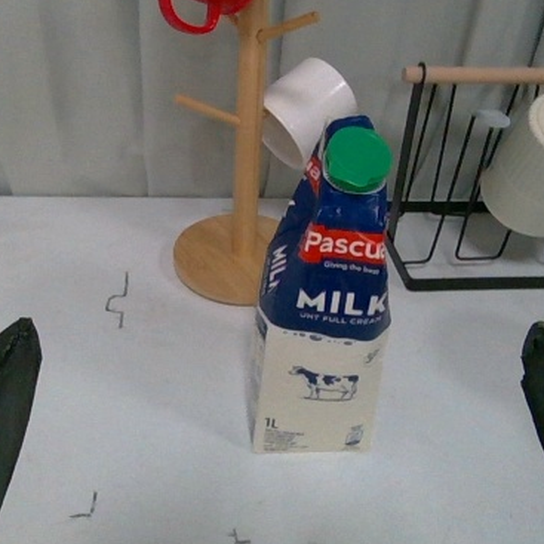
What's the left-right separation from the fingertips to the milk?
Right: 4.5 centimeters
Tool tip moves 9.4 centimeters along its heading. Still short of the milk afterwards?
Yep
